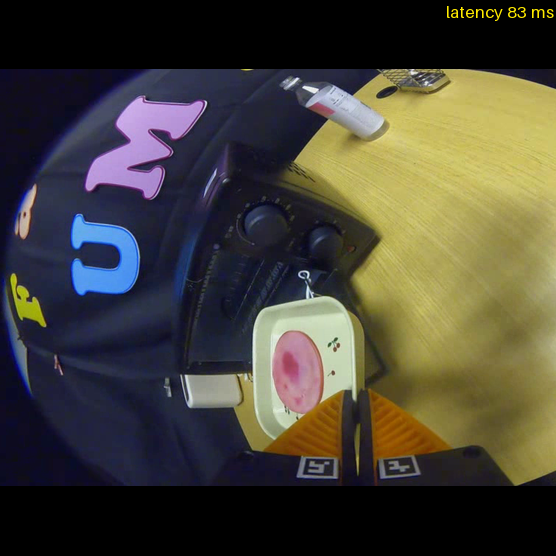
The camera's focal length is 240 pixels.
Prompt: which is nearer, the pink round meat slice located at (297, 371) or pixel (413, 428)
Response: Pixel (413, 428)

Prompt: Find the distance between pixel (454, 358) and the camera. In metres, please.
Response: 0.160m

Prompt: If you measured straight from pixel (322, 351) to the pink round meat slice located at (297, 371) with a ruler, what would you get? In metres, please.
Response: 0.036m

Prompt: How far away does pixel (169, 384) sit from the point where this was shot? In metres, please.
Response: 0.776m

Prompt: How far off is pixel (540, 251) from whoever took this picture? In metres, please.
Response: 0.104m

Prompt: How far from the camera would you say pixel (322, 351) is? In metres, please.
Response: 0.171m

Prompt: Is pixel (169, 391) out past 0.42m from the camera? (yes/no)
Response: Yes

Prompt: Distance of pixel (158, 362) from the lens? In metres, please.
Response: 0.816m

